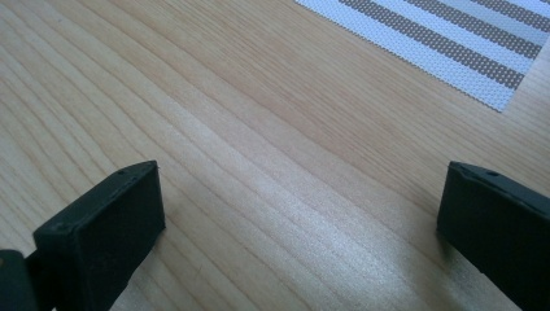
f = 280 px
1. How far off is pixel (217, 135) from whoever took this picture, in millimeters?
About 112 millimeters.
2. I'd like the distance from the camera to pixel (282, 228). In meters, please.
About 0.096 meters.
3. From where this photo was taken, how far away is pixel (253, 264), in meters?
About 0.091 meters.
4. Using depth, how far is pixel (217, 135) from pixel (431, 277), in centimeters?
About 9.0 centimeters.
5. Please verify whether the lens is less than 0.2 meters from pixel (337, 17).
Yes.
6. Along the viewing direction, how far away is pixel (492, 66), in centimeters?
About 12.6 centimeters.
